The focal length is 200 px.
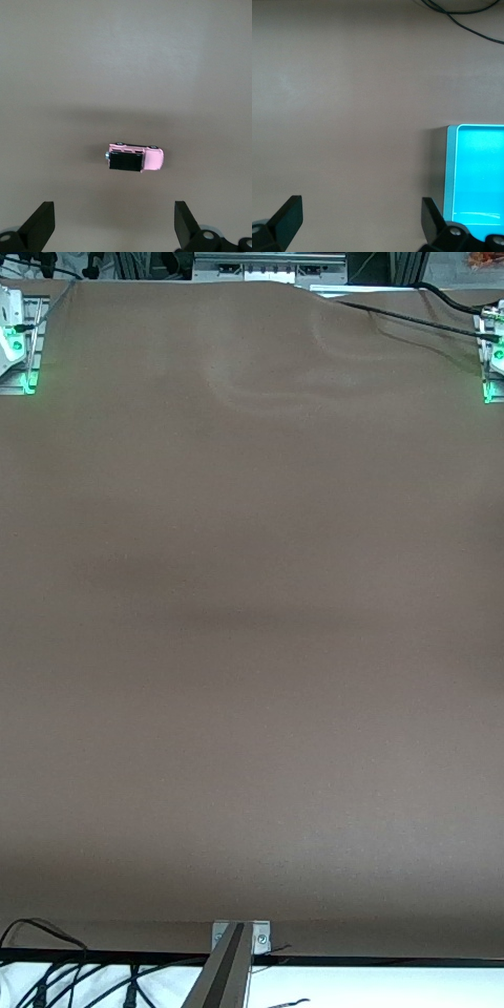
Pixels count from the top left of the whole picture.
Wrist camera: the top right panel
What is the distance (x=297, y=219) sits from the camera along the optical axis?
142 mm

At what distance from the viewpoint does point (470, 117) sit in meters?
0.583

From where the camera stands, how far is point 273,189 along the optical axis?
61.4cm

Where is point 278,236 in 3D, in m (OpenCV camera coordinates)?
(-0.057, 0.063, 0.114)

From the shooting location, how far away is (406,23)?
56.4 cm

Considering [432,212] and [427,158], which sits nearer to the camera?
[432,212]

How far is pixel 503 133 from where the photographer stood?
58.3cm

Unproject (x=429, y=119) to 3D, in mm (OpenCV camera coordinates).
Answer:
(147, -19, 586)

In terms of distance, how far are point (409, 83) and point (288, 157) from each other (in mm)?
418

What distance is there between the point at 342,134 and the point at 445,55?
372 millimetres

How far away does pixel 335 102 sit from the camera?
58.7cm

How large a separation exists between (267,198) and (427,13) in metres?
0.720

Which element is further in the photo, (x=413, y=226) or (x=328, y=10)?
(x=413, y=226)

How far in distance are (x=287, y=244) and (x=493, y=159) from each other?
0.609 m

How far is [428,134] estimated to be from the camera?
23.20 inches

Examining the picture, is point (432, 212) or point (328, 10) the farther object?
point (328, 10)

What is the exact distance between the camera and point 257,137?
0.601 meters

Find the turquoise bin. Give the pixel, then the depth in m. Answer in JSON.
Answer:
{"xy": [451, 174], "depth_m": 0.523}
